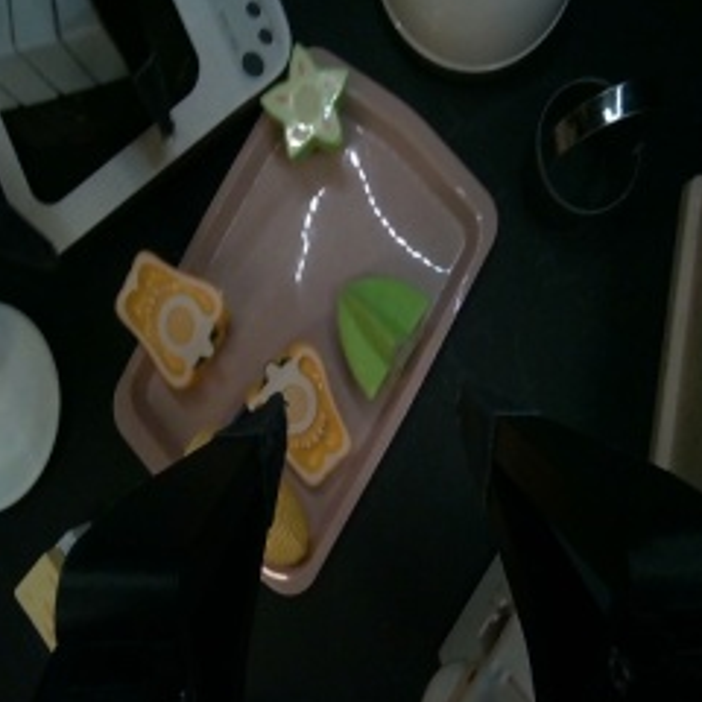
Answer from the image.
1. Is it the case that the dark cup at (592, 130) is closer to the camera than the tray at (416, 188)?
Yes
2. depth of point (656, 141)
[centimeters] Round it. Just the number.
27
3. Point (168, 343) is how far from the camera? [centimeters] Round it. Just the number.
25
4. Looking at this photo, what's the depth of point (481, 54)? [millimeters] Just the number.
266
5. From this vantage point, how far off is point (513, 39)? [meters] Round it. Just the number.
0.26
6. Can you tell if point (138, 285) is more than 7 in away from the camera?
Yes
